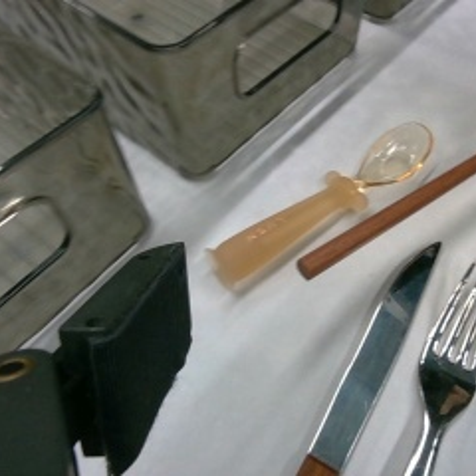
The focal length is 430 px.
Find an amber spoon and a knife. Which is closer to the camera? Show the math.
Amber spoon: pixel (310, 217), depth ≈ 20.0 cm
Knife: pixel (373, 357), depth ≈ 17.4 cm
Depths: 17.4 < 20.0
Answer: knife
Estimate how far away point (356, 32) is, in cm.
26.7
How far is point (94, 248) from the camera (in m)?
0.174
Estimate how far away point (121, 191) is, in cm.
17.1
